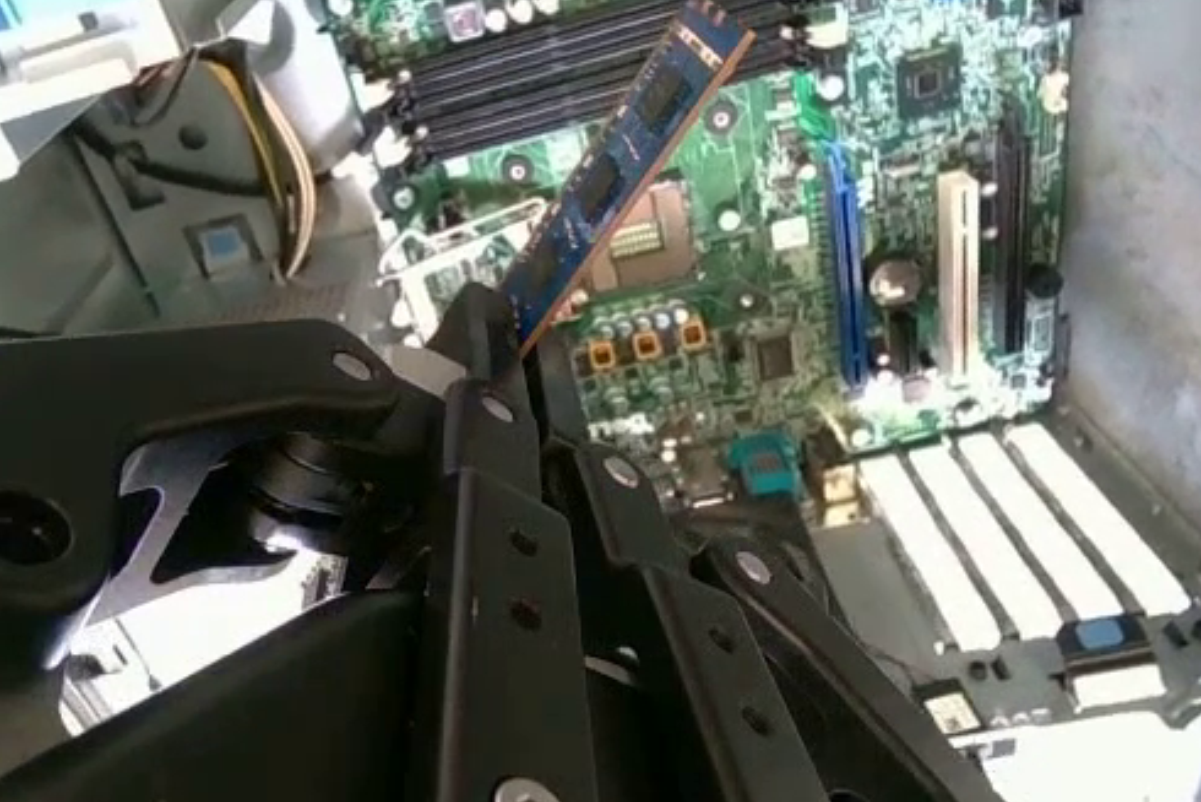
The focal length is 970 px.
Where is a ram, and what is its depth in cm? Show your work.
Position in the image: (623, 185)
Opposite edges: (514, 304), (726, 16)
Apparent span = √((726 - 514)² + (304 - 16)²) = 358 px
Real span ≈ 5.3 cm
Depth = focal length · real span / apparent span = 970 · 5.3 / 358 = 14.4 cm
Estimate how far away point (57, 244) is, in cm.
32.9
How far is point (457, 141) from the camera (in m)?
0.344
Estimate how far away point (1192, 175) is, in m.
0.290
